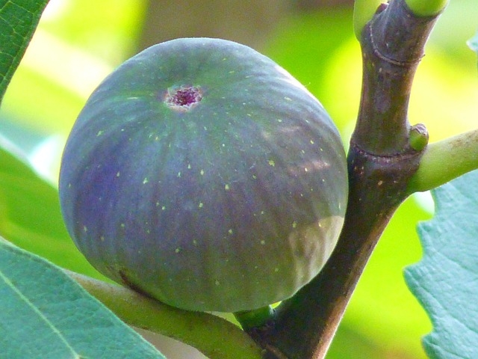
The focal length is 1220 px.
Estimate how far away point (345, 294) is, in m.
0.213
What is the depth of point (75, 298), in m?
0.185
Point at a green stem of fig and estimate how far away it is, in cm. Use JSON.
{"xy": [255, 318], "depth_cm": 21.5}
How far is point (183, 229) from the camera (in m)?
0.186
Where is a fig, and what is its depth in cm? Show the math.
Location: (205, 177)
Edges: (72, 130), (341, 224)
Span in the image = sqrt((341 - 72)**2 + (224 - 130)**2) = 285 px
True span ~ 4.5 cm
Depth = focal length * true span / span in the image = 1220 * 4.5 / 285 = 19.3 cm
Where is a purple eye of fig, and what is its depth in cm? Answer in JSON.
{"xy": [183, 97], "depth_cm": 19.9}
